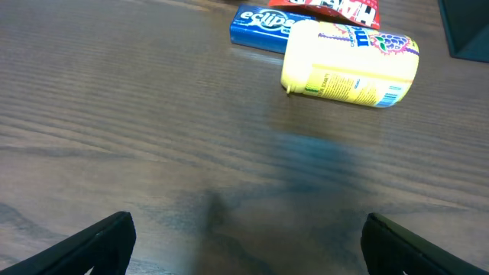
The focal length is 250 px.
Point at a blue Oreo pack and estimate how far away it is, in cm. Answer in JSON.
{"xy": [260, 25], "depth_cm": 23.0}
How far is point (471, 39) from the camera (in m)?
0.227
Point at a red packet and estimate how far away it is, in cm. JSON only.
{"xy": [359, 11], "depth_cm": 24.6}
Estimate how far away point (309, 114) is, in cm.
21.1
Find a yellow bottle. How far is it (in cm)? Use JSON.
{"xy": [350, 64], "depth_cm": 17.4}
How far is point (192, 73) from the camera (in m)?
0.231
